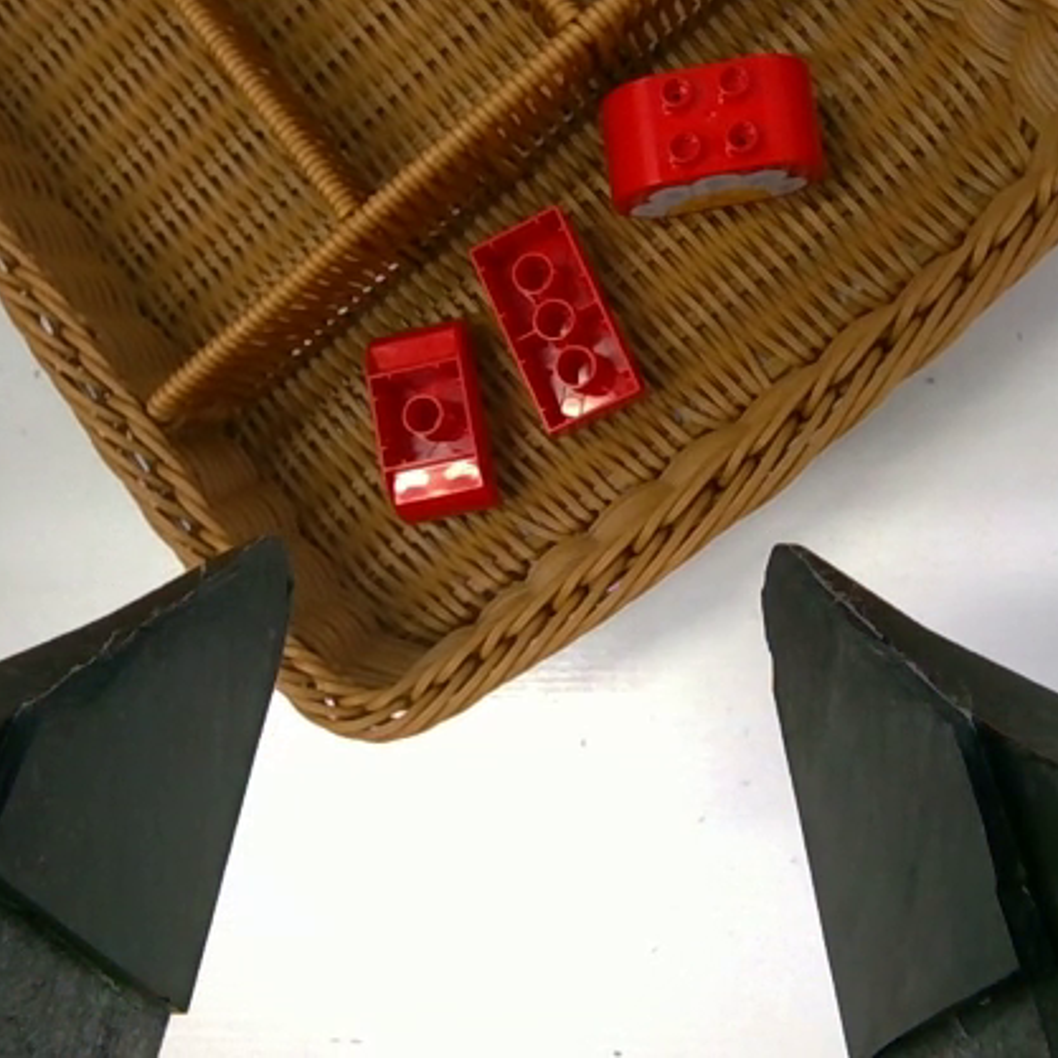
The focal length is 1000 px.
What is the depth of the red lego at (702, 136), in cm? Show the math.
True span ≈ 6.0 cm
Endpoints: (607, 153), (815, 117)
Span in pixels = √((815 − 607)² + (153 − 117)²) = 211 px
Distance = focal length × true span / span in pixels = 1000 × 6.0 / 211 = 28.4 cm
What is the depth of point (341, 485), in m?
0.340
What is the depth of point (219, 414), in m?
0.334
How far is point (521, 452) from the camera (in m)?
0.329
